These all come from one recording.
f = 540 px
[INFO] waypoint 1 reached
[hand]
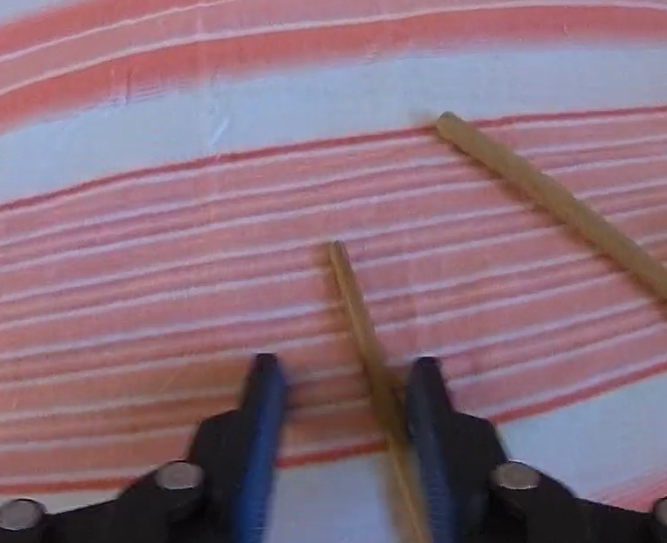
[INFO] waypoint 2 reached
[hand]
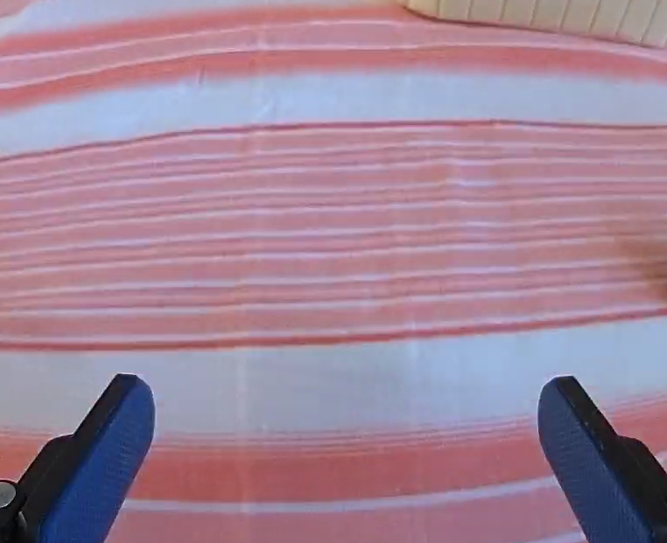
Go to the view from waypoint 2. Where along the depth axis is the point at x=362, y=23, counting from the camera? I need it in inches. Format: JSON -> {"result_in": 8.6}
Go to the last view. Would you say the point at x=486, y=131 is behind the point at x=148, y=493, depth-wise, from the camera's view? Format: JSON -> {"result": true}
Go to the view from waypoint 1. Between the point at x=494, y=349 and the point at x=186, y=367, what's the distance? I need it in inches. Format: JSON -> {"result_in": 2.9}
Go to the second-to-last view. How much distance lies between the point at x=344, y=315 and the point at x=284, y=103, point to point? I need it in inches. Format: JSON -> {"result_in": 2.5}
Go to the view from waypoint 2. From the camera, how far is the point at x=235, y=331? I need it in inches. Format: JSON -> {"result_in": 6.0}
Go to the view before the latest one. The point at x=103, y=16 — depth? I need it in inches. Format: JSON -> {"result_in": 6.3}
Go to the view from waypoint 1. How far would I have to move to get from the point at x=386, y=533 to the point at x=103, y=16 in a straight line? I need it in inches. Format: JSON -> {"result_in": 7.1}
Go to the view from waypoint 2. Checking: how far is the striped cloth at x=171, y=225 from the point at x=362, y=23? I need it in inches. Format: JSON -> {"result_in": 4.8}
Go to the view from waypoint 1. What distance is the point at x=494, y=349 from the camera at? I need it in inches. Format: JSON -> {"result_in": 5.0}
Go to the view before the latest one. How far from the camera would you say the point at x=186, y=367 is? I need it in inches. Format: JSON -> {"result_in": 5.0}
